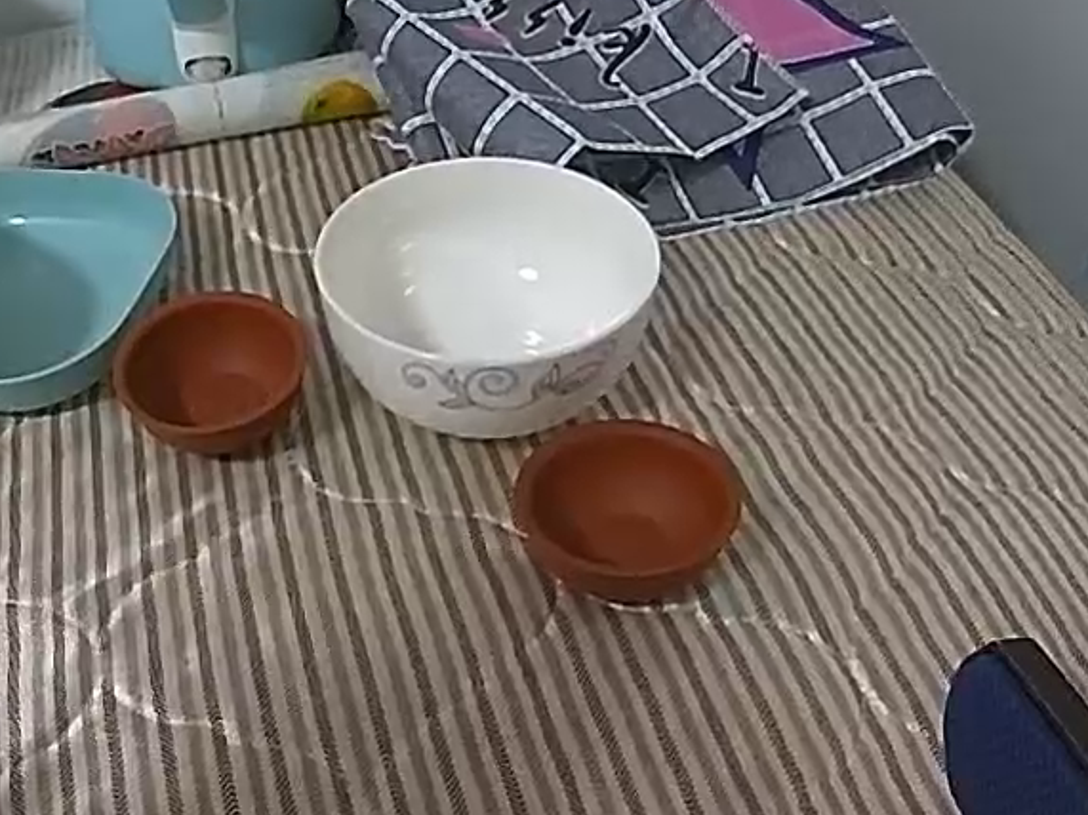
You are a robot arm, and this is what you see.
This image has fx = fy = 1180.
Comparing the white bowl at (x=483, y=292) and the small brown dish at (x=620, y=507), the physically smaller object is the small brown dish.
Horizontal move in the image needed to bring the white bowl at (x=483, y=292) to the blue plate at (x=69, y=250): left.
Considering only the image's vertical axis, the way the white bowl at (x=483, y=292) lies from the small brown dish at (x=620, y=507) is up.
